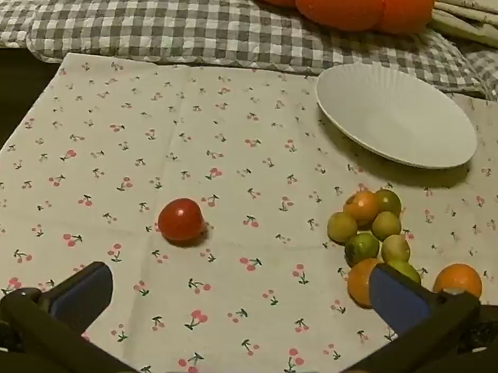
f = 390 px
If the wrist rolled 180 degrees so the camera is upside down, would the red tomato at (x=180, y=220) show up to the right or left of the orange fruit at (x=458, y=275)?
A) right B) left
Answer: A)
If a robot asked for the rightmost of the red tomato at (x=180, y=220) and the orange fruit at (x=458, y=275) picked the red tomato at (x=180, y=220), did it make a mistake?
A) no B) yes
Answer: B)
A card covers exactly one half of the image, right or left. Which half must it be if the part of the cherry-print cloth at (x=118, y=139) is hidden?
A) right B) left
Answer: B)
